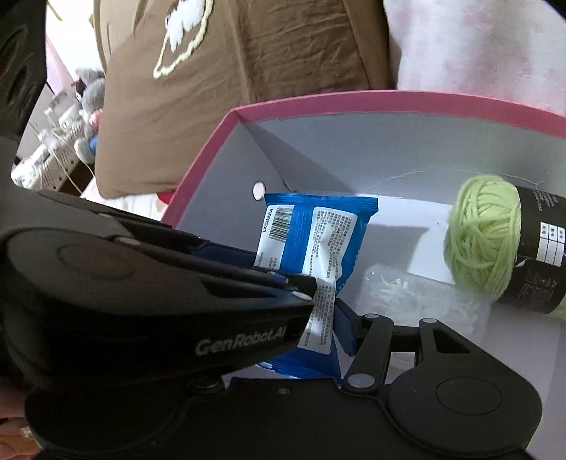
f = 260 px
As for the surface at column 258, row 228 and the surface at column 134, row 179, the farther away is the surface at column 134, row 179.
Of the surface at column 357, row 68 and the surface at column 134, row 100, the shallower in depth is the surface at column 357, row 68.
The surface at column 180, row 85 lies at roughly 234 millimetres from the camera.
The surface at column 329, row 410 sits 48 millimetres from the camera.
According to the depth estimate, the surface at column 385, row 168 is 180 millimetres from the camera.
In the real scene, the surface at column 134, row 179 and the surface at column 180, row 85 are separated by 213 millimetres, point to point.
